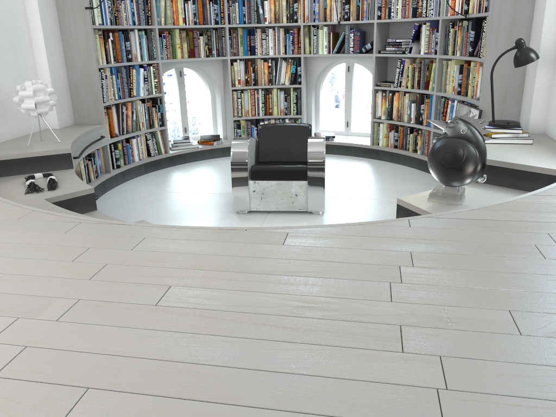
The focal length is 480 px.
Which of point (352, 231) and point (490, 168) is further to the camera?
point (490, 168)

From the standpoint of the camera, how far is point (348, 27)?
5.82 meters

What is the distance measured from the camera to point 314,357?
1.30m

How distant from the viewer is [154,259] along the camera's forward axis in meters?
1.90

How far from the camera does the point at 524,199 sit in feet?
8.07

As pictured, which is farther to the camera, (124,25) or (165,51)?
(165,51)

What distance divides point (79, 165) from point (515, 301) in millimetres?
4089

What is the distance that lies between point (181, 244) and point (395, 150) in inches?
168

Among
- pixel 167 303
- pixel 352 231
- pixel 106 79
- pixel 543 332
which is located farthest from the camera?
pixel 106 79

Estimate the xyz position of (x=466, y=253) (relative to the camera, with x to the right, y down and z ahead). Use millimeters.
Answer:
(739, 232, 1884)

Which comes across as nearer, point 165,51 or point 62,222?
point 62,222

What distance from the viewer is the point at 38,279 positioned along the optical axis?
177 centimetres

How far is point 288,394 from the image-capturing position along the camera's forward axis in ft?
3.84

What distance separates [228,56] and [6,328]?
5.04m

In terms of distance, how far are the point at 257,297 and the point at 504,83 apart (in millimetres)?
3508

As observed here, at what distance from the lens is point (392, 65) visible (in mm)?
5928

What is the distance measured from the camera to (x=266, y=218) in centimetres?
423

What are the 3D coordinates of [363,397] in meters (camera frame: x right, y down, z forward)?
(0.21, 0.49, 1.15)

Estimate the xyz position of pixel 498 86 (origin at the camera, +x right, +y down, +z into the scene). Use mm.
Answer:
(1909, -937, 4173)

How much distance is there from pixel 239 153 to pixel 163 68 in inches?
96.9

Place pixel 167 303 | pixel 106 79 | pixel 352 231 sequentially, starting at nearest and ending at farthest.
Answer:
pixel 167 303, pixel 352 231, pixel 106 79

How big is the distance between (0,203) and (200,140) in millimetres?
3769

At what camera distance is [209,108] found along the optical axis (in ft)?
51.3
